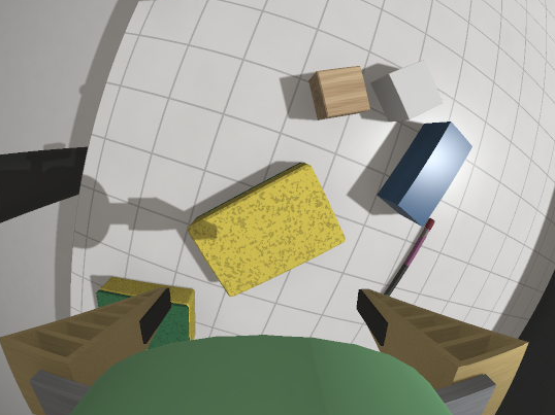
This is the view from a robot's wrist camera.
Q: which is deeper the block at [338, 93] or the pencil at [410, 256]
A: pencil
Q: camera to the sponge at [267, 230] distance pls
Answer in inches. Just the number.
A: 9.0
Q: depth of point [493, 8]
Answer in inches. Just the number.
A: 8.8
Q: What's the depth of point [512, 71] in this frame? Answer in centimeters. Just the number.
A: 24.2
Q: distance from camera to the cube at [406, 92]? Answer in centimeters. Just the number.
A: 20.3
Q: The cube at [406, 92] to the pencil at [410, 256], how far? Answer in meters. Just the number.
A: 0.165
